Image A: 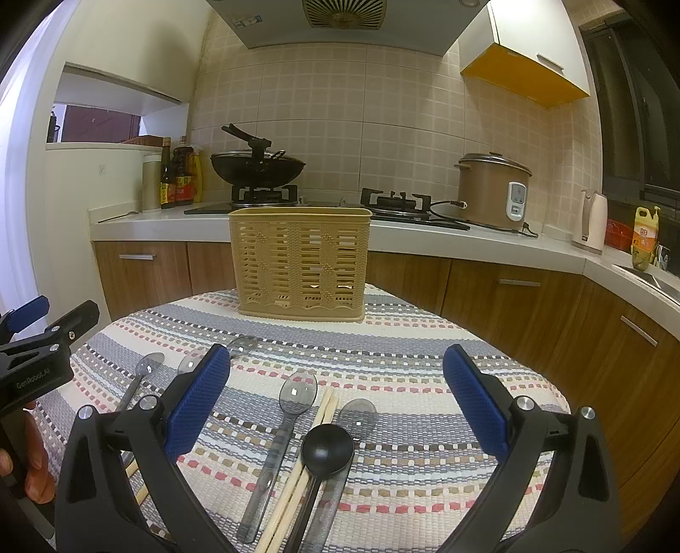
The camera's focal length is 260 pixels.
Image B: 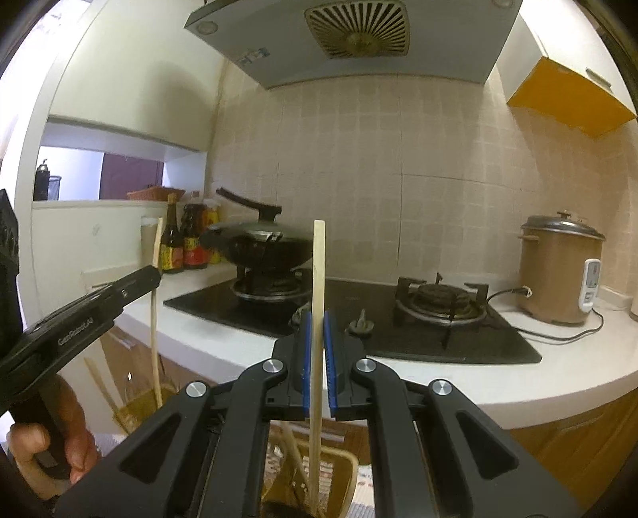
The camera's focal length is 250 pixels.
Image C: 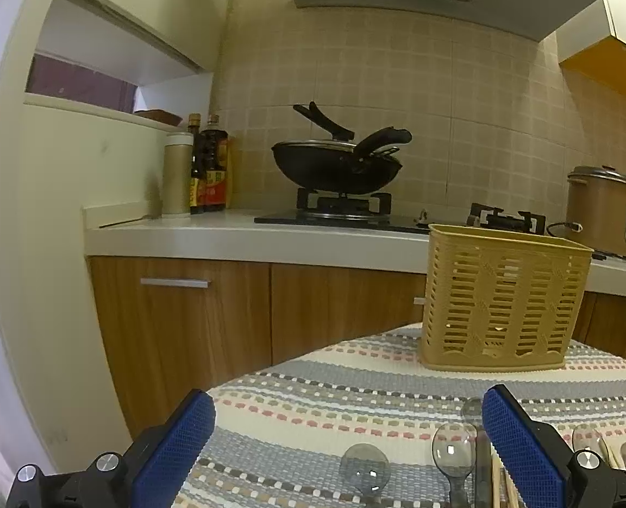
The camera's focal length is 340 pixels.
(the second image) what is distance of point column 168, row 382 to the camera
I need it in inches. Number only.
15.5
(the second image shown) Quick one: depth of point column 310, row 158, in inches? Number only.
33.1
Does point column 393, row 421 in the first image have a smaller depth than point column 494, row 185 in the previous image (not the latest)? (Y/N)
Y.
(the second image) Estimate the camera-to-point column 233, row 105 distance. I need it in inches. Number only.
35.9
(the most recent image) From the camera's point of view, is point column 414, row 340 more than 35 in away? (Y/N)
N.
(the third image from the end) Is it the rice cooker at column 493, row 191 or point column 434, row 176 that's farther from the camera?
point column 434, row 176
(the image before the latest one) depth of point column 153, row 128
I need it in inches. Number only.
25.9
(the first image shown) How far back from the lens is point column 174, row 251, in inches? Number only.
21.3
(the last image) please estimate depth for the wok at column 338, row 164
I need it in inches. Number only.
26.5
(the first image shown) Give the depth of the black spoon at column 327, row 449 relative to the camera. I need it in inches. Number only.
6.1
